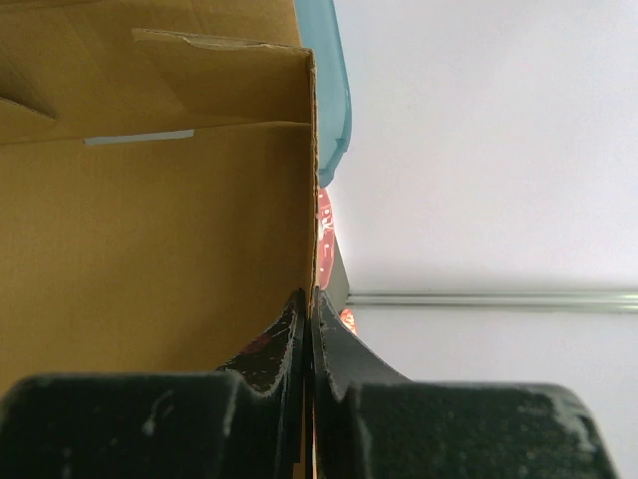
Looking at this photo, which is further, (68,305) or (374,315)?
(374,315)

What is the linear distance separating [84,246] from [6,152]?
0.215ft

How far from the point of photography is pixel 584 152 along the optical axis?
1.943 feet

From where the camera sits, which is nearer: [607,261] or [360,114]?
[360,114]

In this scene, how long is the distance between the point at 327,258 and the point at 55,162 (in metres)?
0.501

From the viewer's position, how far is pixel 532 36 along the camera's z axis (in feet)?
1.695

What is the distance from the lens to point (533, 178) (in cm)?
63.5

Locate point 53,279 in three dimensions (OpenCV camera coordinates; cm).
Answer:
(-12.6, 1.8, 18.3)

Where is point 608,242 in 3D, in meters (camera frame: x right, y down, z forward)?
(0.507, 0.000, 0.676)

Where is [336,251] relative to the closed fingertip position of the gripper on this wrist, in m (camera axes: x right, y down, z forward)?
(0.039, -0.002, 0.631)

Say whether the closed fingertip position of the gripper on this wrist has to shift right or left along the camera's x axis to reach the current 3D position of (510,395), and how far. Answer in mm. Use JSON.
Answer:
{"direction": "right", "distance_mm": 20}

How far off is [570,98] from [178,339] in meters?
0.620

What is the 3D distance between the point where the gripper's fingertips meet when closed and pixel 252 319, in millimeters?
35

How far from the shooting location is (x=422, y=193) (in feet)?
2.298

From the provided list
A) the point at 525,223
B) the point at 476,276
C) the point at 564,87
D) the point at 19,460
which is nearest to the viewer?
the point at 19,460

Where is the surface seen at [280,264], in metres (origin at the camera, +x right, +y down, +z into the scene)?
(-0.017, 0.010, 0.172)

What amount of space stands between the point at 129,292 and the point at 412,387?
0.174 m

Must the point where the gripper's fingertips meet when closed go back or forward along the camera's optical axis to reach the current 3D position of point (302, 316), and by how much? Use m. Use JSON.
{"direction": "back", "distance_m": 0.035}

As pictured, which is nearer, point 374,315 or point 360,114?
point 360,114

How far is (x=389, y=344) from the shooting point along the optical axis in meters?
0.769

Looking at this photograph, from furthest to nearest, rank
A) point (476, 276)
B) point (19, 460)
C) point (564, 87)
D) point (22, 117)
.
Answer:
point (476, 276), point (564, 87), point (22, 117), point (19, 460)

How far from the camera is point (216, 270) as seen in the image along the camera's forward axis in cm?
17.5

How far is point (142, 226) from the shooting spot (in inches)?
7.18

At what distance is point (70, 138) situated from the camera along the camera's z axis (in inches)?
7.53

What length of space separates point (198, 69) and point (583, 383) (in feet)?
2.426

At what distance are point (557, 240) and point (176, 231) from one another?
715 millimetres

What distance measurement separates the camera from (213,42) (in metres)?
0.129
